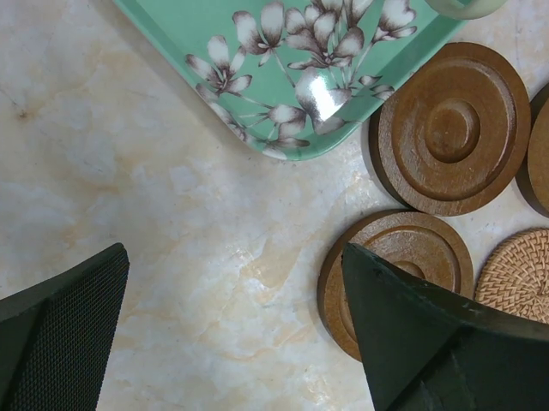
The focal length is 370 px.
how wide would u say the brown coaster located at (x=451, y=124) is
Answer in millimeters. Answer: The brown coaster located at (x=451, y=124): about 111 millimeters.
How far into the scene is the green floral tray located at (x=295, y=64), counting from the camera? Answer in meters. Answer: Depth: 0.218 meters.
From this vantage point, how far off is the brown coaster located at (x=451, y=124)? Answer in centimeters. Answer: Looks like 23.8 centimeters.
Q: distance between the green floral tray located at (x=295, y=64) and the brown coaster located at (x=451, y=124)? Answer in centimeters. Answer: 11.1 centimeters
